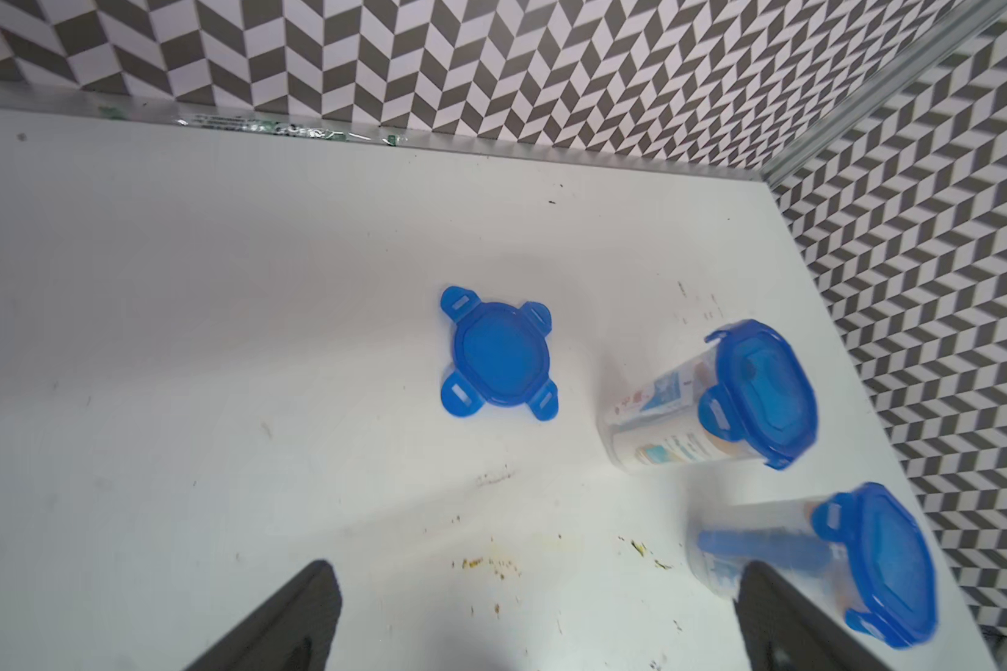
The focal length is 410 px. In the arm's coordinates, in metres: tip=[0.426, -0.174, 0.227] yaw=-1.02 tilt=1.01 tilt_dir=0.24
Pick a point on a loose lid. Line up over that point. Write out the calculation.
Loose lid: at (497, 352)
Where the gripper would land: (376, 564)
Error right in the image: about 0.074 m
Error up in the image: about 0.148 m
Image right, in the arm's axes = (cos(yaw), sin(yaw)) = (cos(-1.02), sin(-1.02)) = (0.523, -0.852)
Image up, in the arm's axes = (-sin(yaw), cos(yaw)) = (0.852, 0.523)
Move = error right * image right + error up * image up = 0.074 * (0.523, -0.852) + 0.148 * (0.852, 0.523) = (0.165, 0.014) m
Goal = tip + move = (0.426, -0.174) + (0.165, 0.014) = (0.591, -0.160) m
Distance to move = sqrt(0.165^2 + 0.014^2) = 0.166 m
Lined up before moving (within 0.02 m)? 0.166 >= 0.02, so no
